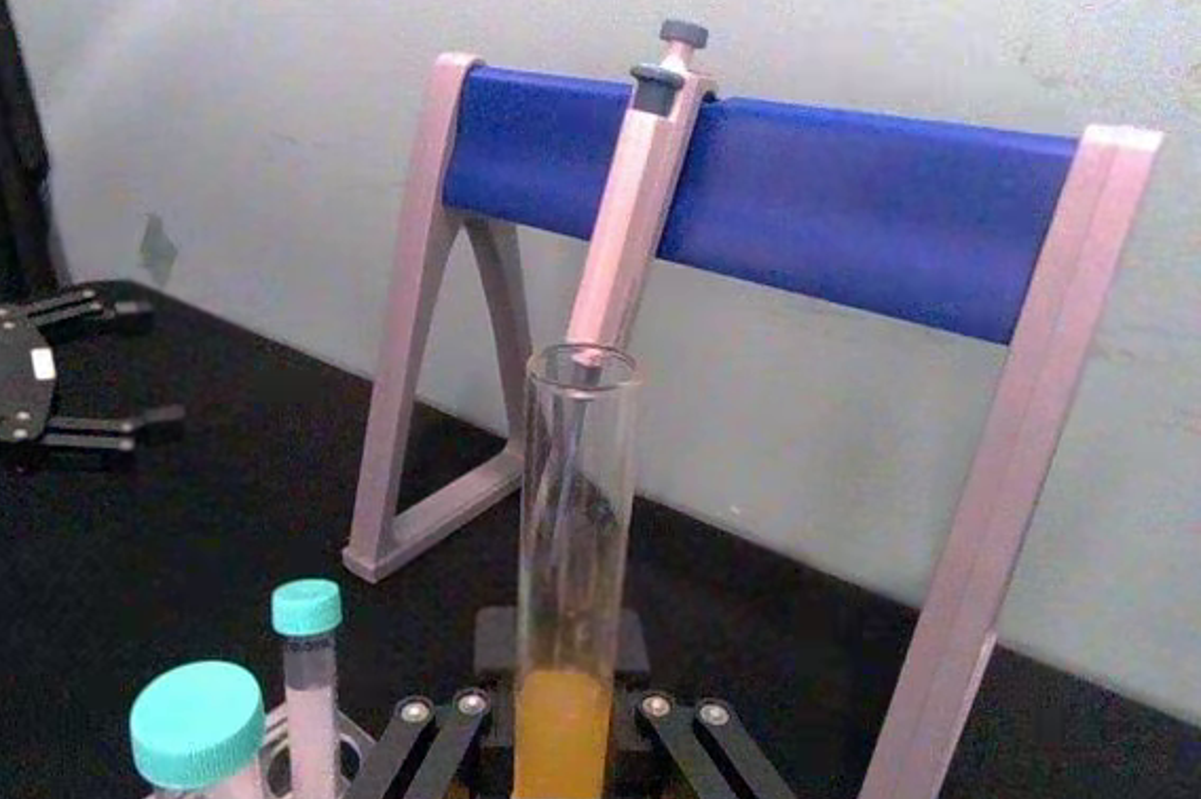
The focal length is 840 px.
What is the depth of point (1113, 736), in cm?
37.8
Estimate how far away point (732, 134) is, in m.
0.320
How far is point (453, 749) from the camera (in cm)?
12.4
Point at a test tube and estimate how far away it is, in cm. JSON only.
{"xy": [563, 762], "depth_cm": 13.4}
